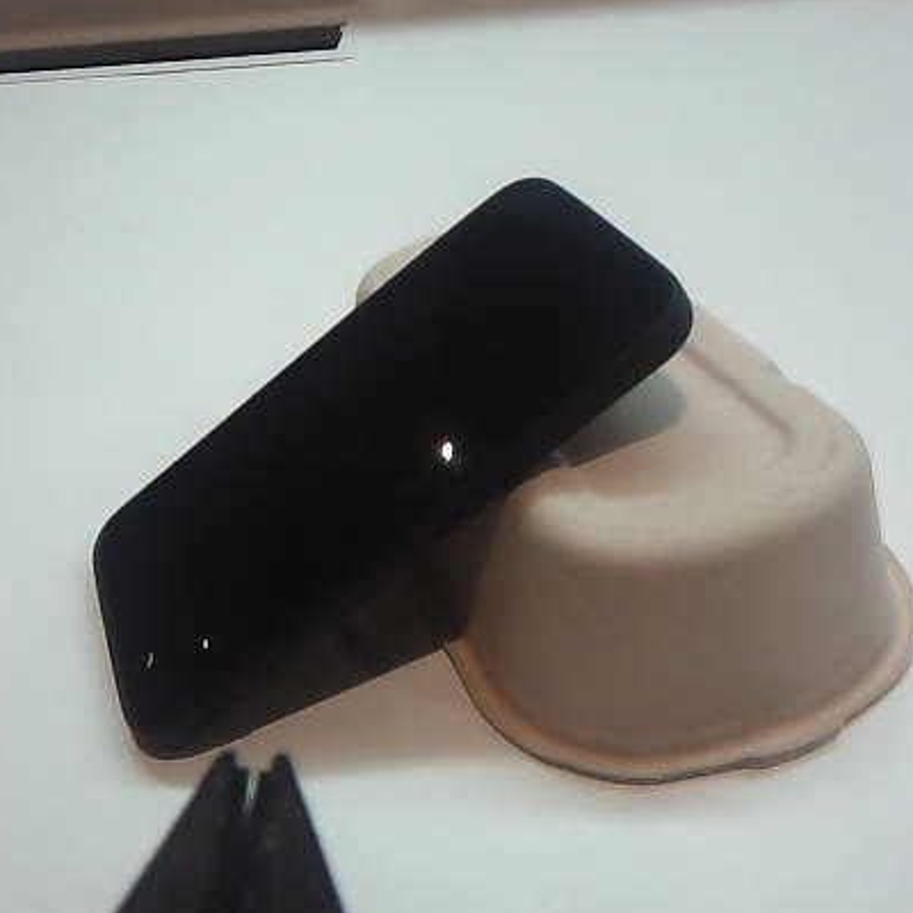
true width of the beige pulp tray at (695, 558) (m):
0.102
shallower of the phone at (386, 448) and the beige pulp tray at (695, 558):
beige pulp tray
